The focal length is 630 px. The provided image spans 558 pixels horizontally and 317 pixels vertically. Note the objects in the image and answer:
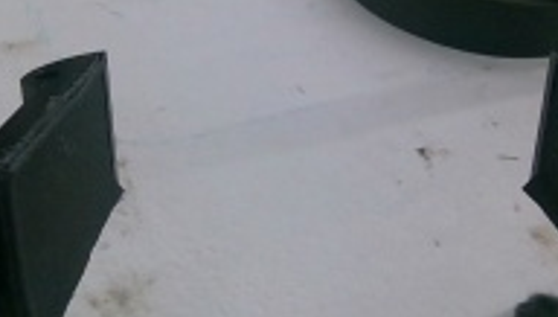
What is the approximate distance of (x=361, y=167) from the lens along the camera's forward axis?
239 mm

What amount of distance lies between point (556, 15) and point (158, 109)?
189mm

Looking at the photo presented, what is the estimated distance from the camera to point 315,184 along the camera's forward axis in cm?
22.9

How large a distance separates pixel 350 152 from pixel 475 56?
10.1 cm

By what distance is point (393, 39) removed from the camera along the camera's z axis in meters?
0.305

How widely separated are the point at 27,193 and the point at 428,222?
0.171 m

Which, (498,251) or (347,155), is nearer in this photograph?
(498,251)

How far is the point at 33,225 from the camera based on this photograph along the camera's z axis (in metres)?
0.076

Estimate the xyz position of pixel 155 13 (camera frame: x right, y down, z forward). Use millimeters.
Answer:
(-60, -70, 298)

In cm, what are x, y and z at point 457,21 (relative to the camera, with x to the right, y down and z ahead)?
(8.5, -6.5, 29.6)

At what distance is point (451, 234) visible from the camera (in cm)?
22.0

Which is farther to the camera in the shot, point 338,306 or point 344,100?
point 344,100

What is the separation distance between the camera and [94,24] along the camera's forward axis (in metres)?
0.285

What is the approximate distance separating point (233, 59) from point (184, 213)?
0.091 m

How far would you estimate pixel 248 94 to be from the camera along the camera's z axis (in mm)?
261

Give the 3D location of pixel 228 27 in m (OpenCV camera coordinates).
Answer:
(-0.024, -0.063, 0.297)

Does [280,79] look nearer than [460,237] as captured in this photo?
No

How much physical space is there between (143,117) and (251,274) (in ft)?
0.266

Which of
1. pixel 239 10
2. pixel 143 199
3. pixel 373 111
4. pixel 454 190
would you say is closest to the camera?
pixel 143 199

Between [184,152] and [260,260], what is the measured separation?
0.176ft

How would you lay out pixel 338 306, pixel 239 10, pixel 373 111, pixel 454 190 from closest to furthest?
pixel 338 306 < pixel 454 190 < pixel 373 111 < pixel 239 10

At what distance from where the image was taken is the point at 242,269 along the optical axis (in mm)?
200

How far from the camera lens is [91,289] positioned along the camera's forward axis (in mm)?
188
